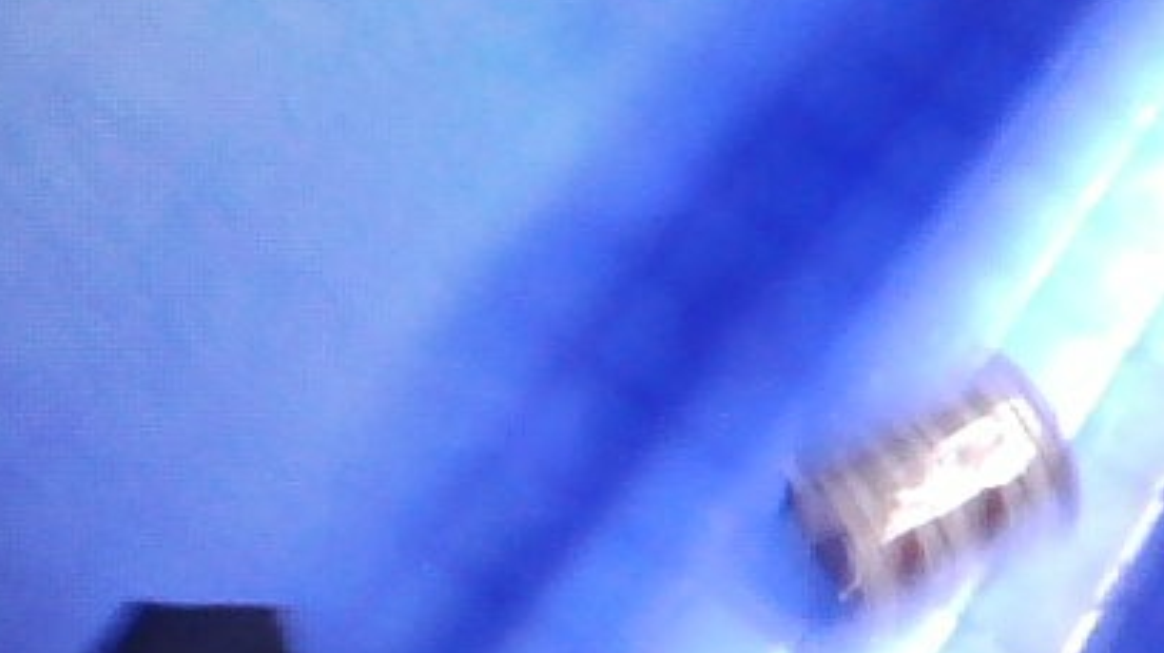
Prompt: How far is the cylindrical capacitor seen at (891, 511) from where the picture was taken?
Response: 27.7 cm.

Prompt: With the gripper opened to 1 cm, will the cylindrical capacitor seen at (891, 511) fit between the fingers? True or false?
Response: False.

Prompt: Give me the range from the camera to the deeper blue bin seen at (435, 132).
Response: 31.2 cm.

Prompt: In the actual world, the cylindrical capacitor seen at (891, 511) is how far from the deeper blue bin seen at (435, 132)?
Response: 13.0 cm.

